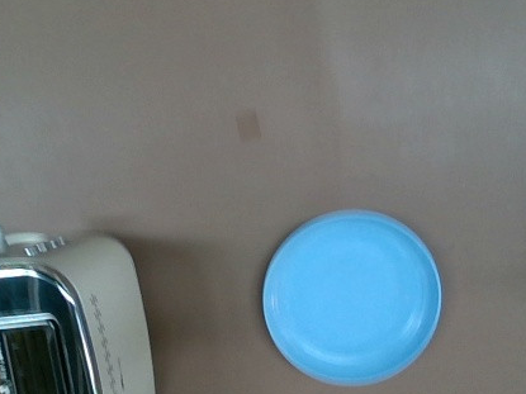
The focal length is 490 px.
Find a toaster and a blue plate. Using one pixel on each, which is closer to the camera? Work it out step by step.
Toaster: pixel (55, 311), depth ≈ 40.3 cm
Blue plate: pixel (352, 289), depth ≈ 56.7 cm
Compare the depths: 40.3 < 56.7
Answer: toaster
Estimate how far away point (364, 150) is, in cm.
54.9
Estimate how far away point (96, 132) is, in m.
0.559
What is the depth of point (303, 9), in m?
0.529
